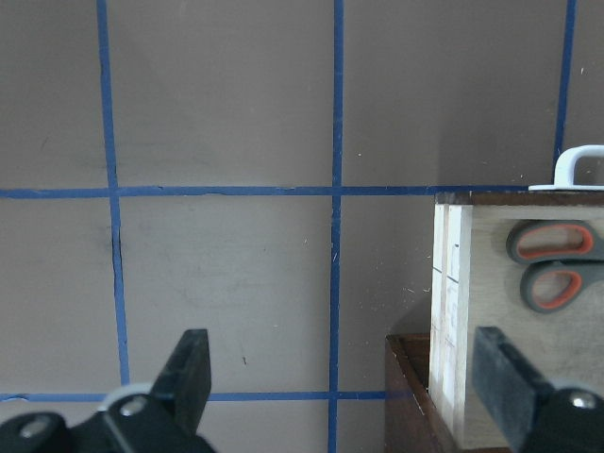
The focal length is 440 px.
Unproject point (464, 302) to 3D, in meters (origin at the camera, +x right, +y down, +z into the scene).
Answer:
(0.113, 0.056, 0.322)

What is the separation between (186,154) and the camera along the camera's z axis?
1.526 feet

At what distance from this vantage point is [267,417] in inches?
20.14

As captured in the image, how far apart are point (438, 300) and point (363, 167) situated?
171 mm

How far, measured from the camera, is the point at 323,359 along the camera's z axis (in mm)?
503

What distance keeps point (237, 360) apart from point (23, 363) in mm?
241

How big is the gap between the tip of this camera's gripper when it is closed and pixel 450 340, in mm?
205

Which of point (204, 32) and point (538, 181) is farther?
point (538, 181)

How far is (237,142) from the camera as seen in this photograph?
1.524ft

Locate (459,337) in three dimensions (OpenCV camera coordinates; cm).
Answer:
(11.0, 8.2, 32.3)

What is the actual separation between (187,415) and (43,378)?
483 millimetres

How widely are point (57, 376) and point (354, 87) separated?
18.09 inches

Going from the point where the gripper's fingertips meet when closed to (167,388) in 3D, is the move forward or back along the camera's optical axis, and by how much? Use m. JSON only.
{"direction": "back", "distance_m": 0.050}

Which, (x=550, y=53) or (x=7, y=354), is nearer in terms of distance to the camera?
(x=550, y=53)

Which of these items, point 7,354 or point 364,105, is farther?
point 7,354

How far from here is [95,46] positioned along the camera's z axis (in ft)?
1.463

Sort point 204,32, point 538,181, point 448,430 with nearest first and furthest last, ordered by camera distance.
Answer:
point 448,430, point 204,32, point 538,181

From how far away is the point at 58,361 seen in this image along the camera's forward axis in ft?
1.626

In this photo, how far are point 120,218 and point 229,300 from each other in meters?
0.147

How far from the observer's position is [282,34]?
17.70 inches

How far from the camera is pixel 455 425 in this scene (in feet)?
1.061

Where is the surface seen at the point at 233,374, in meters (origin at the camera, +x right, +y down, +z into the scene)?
(-0.087, 0.170, 0.503)

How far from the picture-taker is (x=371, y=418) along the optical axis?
515mm

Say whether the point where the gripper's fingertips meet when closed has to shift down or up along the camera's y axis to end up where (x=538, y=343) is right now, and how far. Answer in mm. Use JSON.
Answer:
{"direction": "down", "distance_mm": 63}

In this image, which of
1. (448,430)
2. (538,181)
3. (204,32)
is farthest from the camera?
(538,181)

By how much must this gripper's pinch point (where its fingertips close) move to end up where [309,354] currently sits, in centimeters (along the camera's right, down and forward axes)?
(-1.2, 10.8, 34.2)

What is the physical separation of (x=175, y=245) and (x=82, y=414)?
22.8 cm
